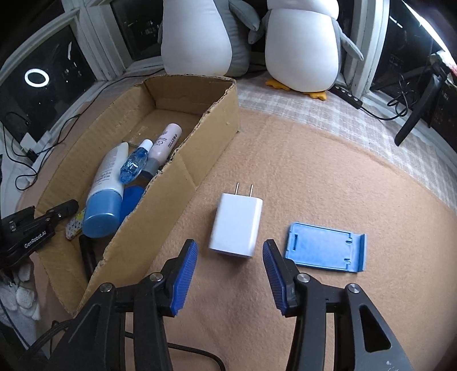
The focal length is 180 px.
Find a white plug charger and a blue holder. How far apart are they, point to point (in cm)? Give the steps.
White plug charger: pixel (235, 228), depth ≈ 13.0 cm
Blue holder: pixel (313, 246), depth ≈ 13.3 cm
Difference across the image ≈ 6.9 cm
Depth difference = 13.3 - 13.0 = 0.3 cm
Total distance = √(difference across the image² + depth difference²) = √(6.9² + 0.3²) = 6.9 cm
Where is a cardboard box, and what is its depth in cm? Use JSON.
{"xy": [202, 104], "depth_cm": 20.2}
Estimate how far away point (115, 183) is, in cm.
13.7
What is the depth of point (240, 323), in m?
0.117
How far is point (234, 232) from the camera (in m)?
0.128
